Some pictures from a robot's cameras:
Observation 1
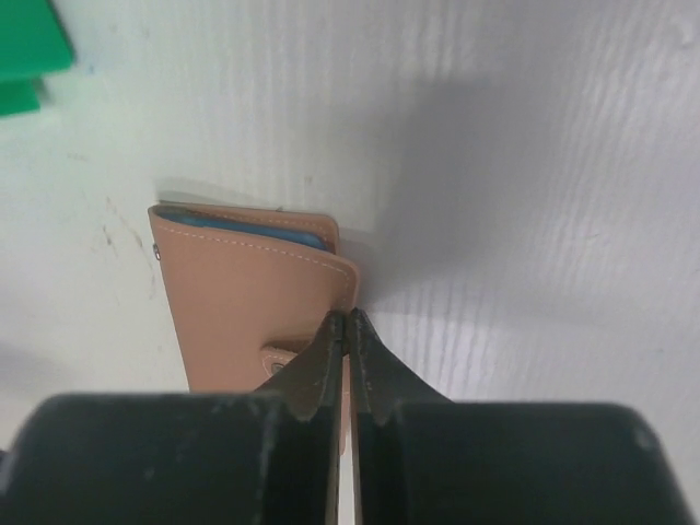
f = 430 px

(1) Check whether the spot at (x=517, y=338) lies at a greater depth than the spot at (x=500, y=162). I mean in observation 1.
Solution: yes
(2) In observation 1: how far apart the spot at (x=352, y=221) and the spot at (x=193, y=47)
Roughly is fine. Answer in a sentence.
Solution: The estimated distance from the spot at (x=193, y=47) to the spot at (x=352, y=221) is 3 in.
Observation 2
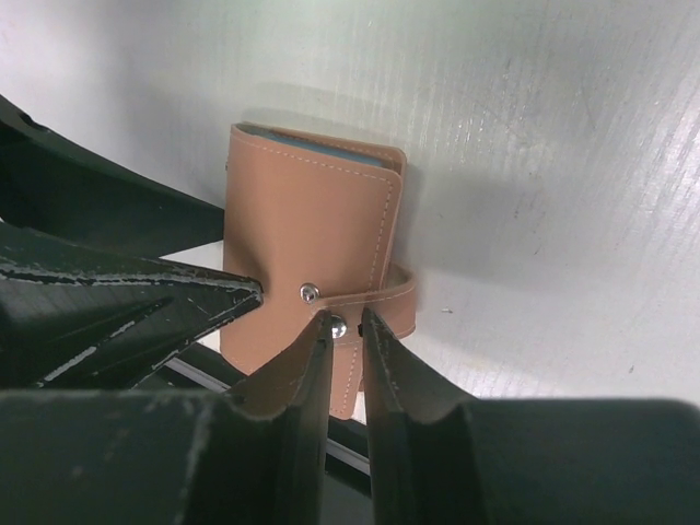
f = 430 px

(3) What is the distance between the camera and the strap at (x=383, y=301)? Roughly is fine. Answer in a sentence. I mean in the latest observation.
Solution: Relative to the camera, the strap at (x=383, y=301) sits at a depth of 6 in.
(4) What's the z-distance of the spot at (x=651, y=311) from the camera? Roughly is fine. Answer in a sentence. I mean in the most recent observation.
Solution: The spot at (x=651, y=311) sits 5 in from the camera.
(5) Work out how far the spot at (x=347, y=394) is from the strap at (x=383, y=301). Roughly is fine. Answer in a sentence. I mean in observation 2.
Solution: The spot at (x=347, y=394) and the strap at (x=383, y=301) are 2 in apart.
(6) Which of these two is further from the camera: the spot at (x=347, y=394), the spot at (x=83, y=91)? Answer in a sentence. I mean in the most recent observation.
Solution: Of the pair the spot at (x=347, y=394) and the spot at (x=83, y=91), the one farther out is the spot at (x=83, y=91).
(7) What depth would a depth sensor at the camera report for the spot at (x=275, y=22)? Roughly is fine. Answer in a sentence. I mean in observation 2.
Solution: The z-distance from the camera to the spot at (x=275, y=22) is 6 in.
